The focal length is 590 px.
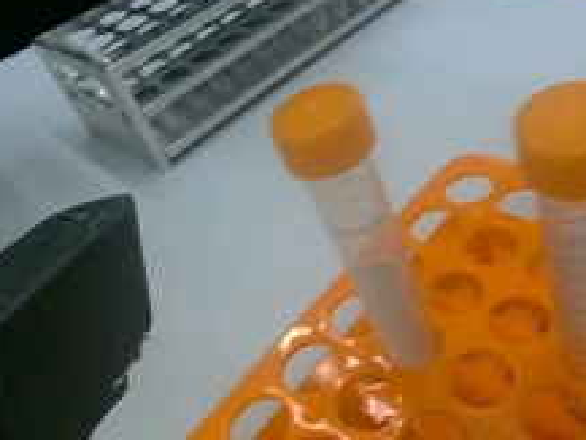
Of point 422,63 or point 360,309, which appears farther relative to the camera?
point 422,63

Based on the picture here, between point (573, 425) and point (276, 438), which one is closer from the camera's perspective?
point (573, 425)

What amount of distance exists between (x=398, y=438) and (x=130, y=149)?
291 millimetres

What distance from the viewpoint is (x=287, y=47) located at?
407 millimetres

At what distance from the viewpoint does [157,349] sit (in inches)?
10.52

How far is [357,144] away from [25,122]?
16.79 inches

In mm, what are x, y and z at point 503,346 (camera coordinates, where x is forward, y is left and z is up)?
(158, -59, -36)

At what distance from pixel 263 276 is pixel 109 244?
19.6 cm

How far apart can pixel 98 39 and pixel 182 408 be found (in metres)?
0.229

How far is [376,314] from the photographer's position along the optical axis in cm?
15.4

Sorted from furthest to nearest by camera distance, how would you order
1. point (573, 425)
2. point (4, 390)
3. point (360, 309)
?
point (360, 309), point (573, 425), point (4, 390)

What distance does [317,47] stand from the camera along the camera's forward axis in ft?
1.375

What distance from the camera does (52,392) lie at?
0.075 metres

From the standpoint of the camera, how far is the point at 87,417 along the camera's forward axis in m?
0.082

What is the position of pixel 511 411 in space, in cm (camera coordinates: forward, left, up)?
(14.5, -5.6, -5.0)

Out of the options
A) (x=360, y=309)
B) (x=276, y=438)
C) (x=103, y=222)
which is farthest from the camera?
(x=360, y=309)

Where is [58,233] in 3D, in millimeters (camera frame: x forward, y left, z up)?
(85, 32, -2)

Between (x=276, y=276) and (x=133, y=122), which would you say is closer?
(x=276, y=276)

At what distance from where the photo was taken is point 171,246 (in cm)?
31.8

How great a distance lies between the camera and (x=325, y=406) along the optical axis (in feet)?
0.535

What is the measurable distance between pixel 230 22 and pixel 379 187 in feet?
0.938

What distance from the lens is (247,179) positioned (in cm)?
34.2

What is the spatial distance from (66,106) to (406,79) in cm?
27.2
